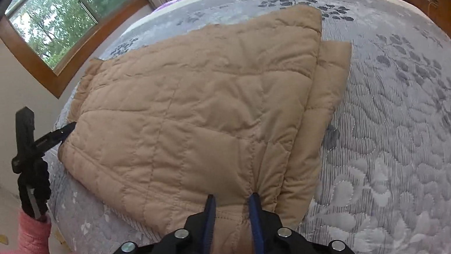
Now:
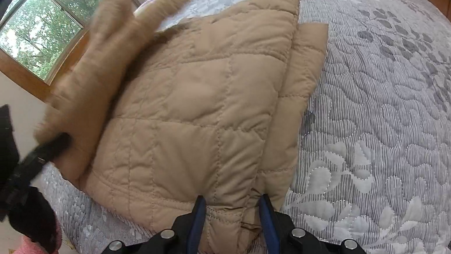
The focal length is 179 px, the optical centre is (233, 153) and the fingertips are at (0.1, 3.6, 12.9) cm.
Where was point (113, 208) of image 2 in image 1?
[122, 208]
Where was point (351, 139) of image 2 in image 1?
[371, 156]
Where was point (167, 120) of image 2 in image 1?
[202, 126]
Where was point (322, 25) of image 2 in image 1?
[345, 44]
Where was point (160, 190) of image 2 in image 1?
[186, 193]
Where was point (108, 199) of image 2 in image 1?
[118, 197]
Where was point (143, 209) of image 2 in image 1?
[161, 210]
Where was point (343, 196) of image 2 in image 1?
[363, 209]
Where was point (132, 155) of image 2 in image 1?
[158, 155]
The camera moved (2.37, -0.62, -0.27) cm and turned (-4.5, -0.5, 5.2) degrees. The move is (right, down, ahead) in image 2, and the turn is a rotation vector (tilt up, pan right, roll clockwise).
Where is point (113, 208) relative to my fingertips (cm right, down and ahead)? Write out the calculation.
Same point in image 1: (122, 208)
Lens distortion: too large to triangulate
Estimated depth ≈ 14.6 cm
Right of the camera ≈ -12.1 cm
Down from the camera ≈ 5.5 cm
From the fingertips = (right, down, depth) − fingertips = (-12.1, 5.5, 14.6) − (0.1, 3.6, 12.9) = (-12.2, 1.9, 1.7) cm
Between the fingers? no
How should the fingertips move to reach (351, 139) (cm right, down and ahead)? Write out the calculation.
Same point in image 1: (371, 156)
Lens distortion: too large to triangulate
Estimated depth ≈ 11.8 cm
Right of the camera ≈ 9.2 cm
Down from the camera ≈ -1.1 cm
From the fingertips = (right, down, depth) − fingertips = (9.2, -1.1, 11.8) − (0.1, 3.6, 12.9) = (9.1, -4.7, -1.1) cm
Between the fingers? no
